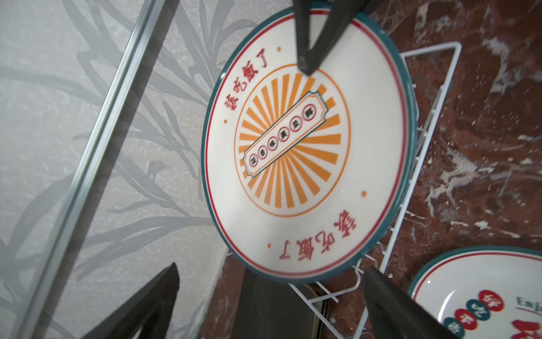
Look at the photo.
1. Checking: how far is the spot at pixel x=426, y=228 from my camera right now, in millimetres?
270
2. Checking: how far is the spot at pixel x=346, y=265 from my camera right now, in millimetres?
113
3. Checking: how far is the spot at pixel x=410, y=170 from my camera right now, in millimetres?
97
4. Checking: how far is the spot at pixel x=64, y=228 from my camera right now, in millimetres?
379
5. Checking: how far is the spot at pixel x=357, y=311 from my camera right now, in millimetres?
302
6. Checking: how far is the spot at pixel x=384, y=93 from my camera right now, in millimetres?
109
